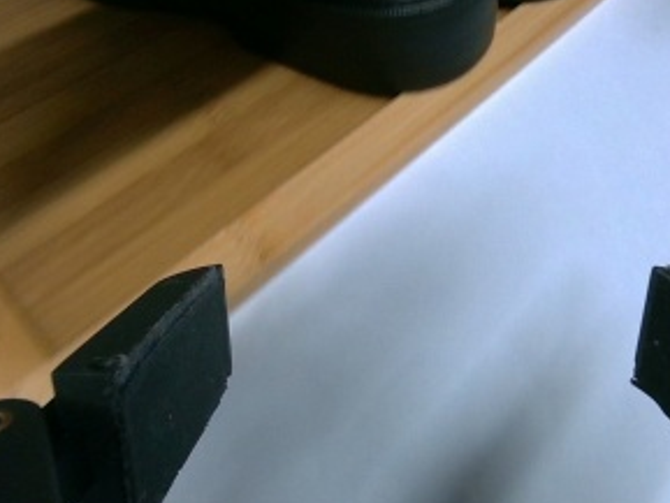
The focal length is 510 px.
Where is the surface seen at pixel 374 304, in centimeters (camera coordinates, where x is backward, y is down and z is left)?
(-15.6, 1.7, -1.3)

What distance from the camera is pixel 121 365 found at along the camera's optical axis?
0.220 ft

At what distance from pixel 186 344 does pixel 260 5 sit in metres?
0.15

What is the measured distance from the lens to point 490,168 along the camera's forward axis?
0.18m

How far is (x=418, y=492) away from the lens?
12.7 centimetres

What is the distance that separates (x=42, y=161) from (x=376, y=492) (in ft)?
0.54

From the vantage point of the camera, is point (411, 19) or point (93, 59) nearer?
point (411, 19)

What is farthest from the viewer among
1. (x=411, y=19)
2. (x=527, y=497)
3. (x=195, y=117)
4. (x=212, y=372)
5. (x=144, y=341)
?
(x=195, y=117)

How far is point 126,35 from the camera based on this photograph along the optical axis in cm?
23.0

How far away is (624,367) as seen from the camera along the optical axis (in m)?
0.14

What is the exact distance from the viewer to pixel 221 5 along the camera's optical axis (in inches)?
8.37

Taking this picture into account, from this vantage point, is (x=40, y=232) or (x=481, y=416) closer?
(x=481, y=416)

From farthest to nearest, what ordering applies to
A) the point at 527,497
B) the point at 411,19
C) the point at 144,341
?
the point at 411,19 → the point at 527,497 → the point at 144,341

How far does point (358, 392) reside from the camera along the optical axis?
0.14 meters

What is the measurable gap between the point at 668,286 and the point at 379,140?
0.397 ft

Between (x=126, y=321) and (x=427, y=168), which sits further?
(x=427, y=168)

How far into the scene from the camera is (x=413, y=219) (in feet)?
0.56

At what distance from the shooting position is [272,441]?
138 mm

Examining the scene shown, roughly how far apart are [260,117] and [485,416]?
0.439 ft

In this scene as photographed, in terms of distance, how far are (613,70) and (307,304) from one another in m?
0.16

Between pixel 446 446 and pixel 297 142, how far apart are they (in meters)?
0.12

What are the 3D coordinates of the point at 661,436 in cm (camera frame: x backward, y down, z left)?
(-12.8, 5.1, -8.9)

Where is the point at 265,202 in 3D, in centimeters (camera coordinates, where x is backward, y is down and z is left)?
(-17.0, -1.6, 2.2)
